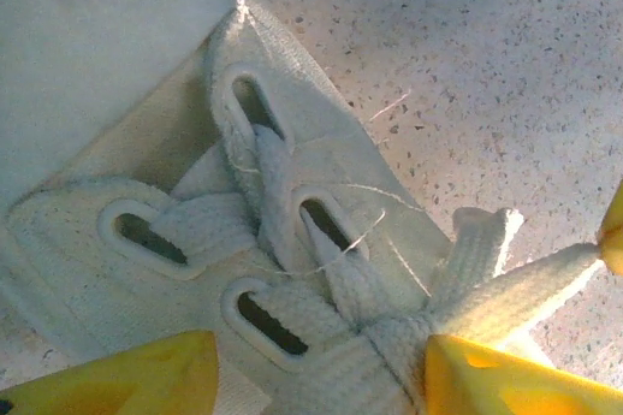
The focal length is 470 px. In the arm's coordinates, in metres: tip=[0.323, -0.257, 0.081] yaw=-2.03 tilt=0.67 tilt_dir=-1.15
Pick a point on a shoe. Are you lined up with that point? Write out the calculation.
Shoe: pixel (153, 170)
Where the gripper would land if lowered straight down: (319, 360)
Gap right in the image ≈ -0.029 m
Gap up in the image ≈ 0.038 m
Image right, in the arm's axes = (cos(yaw), sin(yaw)) = (cos(-2.03), sin(-2.03)) = (-0.443, -0.896)
Image up, in the arm's axes = (-sin(yaw), cos(yaw)) = (0.896, -0.443)
Move = gap right × image right + gap up × image up = -0.029 × (-0.443, -0.896) + 0.038 × (0.896, -0.443) = (0.047, 0.009) m
Goal = tip + move = (0.323, -0.257) + (0.047, 0.009) = (0.370, -0.248) m
Length of the move = √(0.047² + 0.009²) = 0.048 m
Lined up (within 0.02 m)? 0.048 ≥ 0.02, so no
